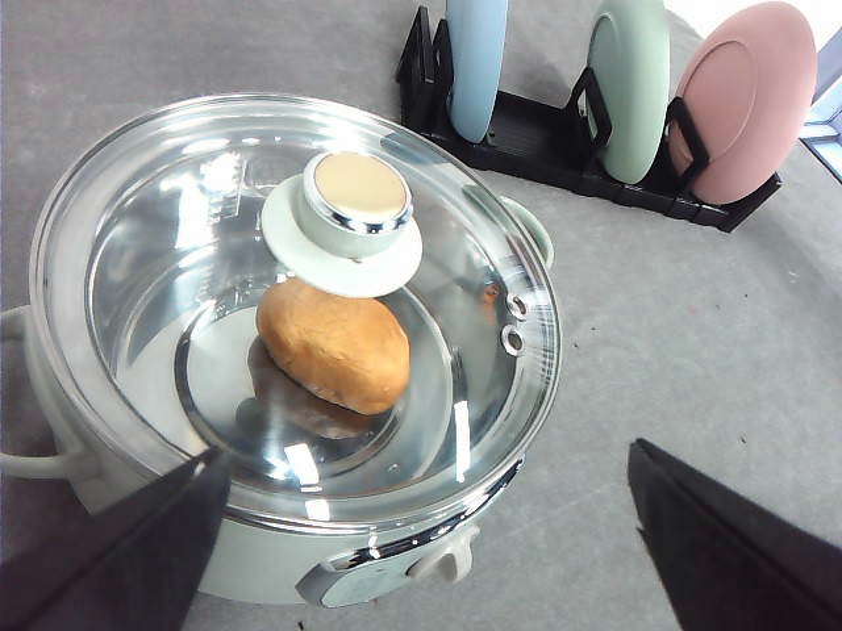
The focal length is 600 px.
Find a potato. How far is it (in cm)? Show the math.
Pixel: (336, 345)
Edges: (257, 319), (409, 370)
Apparent span = √((409 - 257)² + (370 - 319)²) = 160 px
Real span ≈ 8.8 cm
Distance = focal length · real span / apparent span = 600 · 8.8 / 160 = 33.0 cm
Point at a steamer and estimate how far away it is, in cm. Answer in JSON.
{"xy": [395, 580], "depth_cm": 29.1}
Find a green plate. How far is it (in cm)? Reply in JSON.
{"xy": [629, 79], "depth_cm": 54.3}
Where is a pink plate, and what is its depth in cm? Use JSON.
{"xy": [749, 97], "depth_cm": 57.8}
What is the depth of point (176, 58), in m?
0.542
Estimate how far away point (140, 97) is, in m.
0.498
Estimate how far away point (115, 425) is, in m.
0.217
